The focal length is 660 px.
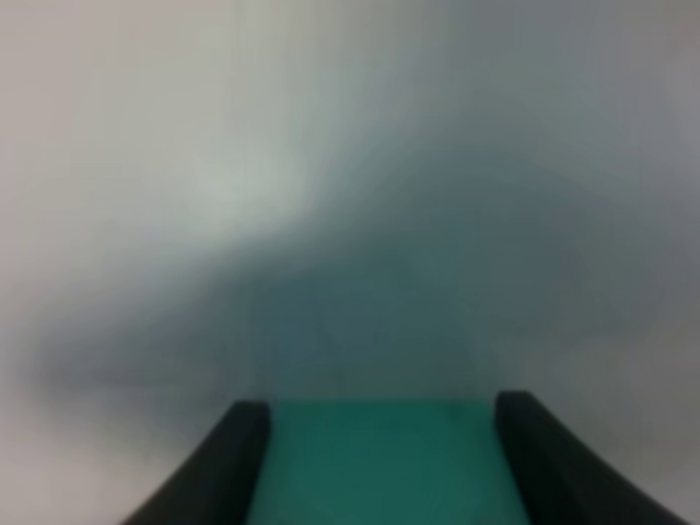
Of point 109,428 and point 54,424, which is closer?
point 109,428

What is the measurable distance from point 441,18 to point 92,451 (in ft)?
0.28

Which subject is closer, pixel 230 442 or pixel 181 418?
pixel 230 442

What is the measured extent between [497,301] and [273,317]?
0.04 m

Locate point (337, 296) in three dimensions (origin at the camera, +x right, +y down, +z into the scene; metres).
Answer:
(-0.003, 0.006, 0.121)

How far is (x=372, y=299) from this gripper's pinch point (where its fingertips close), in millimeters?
23

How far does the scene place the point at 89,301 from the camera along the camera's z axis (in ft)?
0.40

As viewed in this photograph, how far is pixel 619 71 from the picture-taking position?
0.362 feet

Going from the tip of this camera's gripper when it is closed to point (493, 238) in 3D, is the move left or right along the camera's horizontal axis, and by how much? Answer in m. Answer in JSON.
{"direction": "right", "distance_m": 0.022}

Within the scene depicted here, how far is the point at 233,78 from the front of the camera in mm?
111

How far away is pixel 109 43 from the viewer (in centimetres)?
11.0

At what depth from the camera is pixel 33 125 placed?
0.11 metres

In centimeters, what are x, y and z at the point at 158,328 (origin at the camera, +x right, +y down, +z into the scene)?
(-3.6, 1.2, 12.3)

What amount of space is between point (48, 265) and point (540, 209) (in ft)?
0.29

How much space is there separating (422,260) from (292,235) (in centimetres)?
2.4

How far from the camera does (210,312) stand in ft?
0.40

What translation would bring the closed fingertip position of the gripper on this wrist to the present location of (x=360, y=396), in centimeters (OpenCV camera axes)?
(-0.1, -0.5, 0.6)

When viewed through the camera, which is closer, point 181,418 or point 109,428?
point 109,428

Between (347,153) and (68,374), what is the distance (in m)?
0.07

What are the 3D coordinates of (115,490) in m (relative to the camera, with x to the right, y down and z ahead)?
(-0.038, 0.036, 0.108)

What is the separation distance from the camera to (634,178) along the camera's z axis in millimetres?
115

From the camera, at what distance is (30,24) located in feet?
0.36

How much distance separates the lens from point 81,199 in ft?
0.38

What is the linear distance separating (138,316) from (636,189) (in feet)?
0.30
